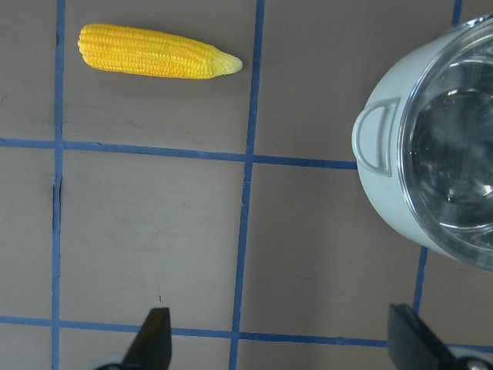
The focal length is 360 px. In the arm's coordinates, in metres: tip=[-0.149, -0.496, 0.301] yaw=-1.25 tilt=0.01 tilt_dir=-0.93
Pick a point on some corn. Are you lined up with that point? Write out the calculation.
Corn: at (112, 48)
Going straight down, the gripper lands at: (256, 206)
Gap right in the image ≈ -0.160 m
Gap up in the image ≈ 0.185 m
Image right, in the arm's axes = (cos(yaw), sin(yaw)) = (cos(-1.25), sin(-1.25)) = (0.315, -0.949)
Image up, in the arm's axes = (-sin(yaw), cos(yaw)) = (0.949, 0.315)
Move = gap right * image right + gap up * image up = -0.160 * (0.315, -0.949) + 0.185 * (0.949, 0.315) = (0.125, 0.210) m
Goal = tip + move = (-0.149, -0.496) + (0.125, 0.210) = (-0.024, -0.286) m
Length of the move = sqrt(0.125^2 + 0.210^2) = 0.244 m
Lined up (within 0.02 m)? 0.244 >= 0.02, so no
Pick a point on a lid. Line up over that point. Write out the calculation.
Lid: at (445, 134)
Going straight down, the gripper lands at: (256, 206)
Gap right in the image ≈ 0.221 m
Gap up in the image ≈ 0.090 m
Image right, in the arm's axes = (cos(yaw), sin(yaw)) = (cos(-1.25), sin(-1.25)) = (0.315, -0.949)
Image up, in the arm's axes = (-sin(yaw), cos(yaw)) = (0.949, 0.315)
Move = gap right * image right + gap up * image up = 0.221 * (0.315, -0.949) + 0.090 * (0.949, 0.315) = (0.155, -0.181) m
Goal = tip + move = (-0.149, -0.496) + (0.155, -0.181) = (0.006, -0.677) m
Length of the move = sqrt(0.155^2 + (-0.181)^2) = 0.238 m
Already lined up (within 0.02 m)? 0.238 >= 0.02, so no
